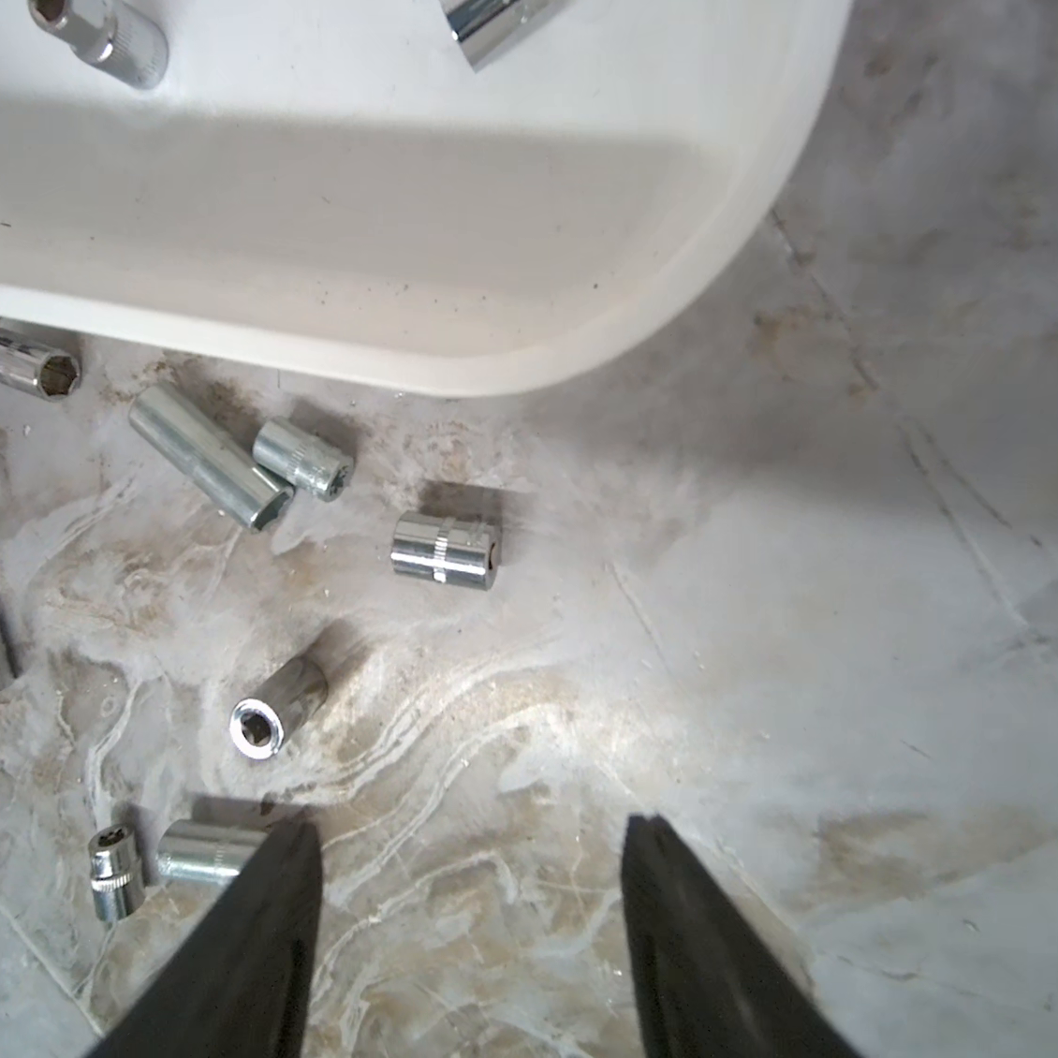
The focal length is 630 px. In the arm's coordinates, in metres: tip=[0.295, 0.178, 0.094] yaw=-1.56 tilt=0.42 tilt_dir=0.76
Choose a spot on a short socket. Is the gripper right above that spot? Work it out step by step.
Short socket: pixel (444, 549)
Where the gripper would land: (566, 646)
Offset right in the picture ~ -0.030 m
Offset up in the picture ~ 0.026 m
Picture right, in the arm's axes = (cos(yaw), sin(yaw)) = (cos(-1.56), sin(-1.56)) = (0.011, -1.000)
Picture up, in the arm's axes = (-sin(yaw), cos(yaw)) = (1.000, 0.011)
Move = offset right * picture right + offset up * picture up = -0.030 * (0.011, -1.000) + 0.026 * (1.000, 0.011) = (0.026, 0.030) m
New position = tip + move = (0.295, 0.178) + (0.026, 0.030) = (0.321, 0.208) m
Distance to move = sqrt(0.026**2 + 0.030**2) = 0.040 m
Lined up (within 0.02 m)? 0.040 >= 0.02, so no
